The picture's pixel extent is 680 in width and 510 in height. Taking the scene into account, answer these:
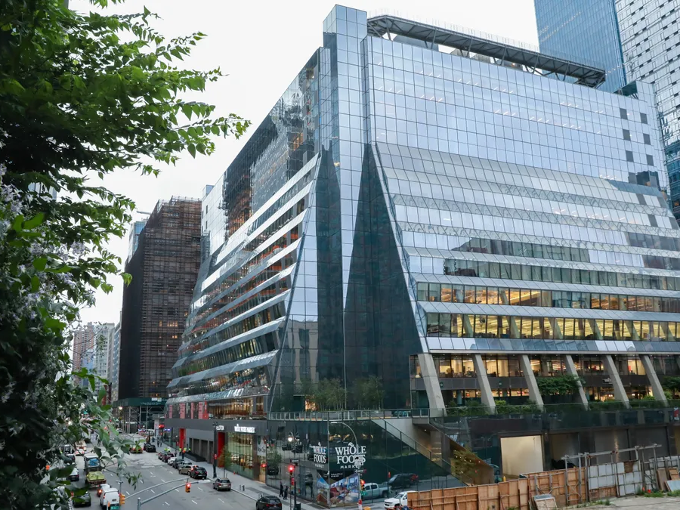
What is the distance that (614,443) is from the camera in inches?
2731

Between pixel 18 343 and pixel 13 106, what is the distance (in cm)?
402

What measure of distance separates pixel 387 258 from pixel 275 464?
81.4 ft

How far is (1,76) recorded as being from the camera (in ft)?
27.3

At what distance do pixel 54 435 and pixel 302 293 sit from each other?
69051 mm

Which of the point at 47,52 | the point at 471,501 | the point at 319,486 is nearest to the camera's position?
the point at 47,52

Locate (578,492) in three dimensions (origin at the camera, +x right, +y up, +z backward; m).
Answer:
(16.80, -16.70, -45.97)

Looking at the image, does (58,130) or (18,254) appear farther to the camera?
(58,130)

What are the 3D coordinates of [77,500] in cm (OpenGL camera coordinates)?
(-280, -262, -703)

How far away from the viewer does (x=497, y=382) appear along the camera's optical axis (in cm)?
6997

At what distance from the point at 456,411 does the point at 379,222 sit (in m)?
23.7

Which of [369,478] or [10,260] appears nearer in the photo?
[10,260]

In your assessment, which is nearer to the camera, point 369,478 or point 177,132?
point 177,132

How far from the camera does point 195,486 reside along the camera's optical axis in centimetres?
6751

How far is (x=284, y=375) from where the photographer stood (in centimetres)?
7321

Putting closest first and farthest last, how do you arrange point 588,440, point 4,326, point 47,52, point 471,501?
point 4,326
point 47,52
point 471,501
point 588,440

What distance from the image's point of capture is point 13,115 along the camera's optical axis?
8.74m

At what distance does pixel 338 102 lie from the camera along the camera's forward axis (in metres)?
78.6

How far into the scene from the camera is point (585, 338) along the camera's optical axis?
75386 millimetres

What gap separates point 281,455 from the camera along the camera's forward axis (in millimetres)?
64580

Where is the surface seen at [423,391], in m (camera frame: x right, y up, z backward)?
(8.44, -13.71, -66.02)

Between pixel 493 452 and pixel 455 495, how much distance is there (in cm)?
2161

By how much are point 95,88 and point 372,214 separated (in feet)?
225
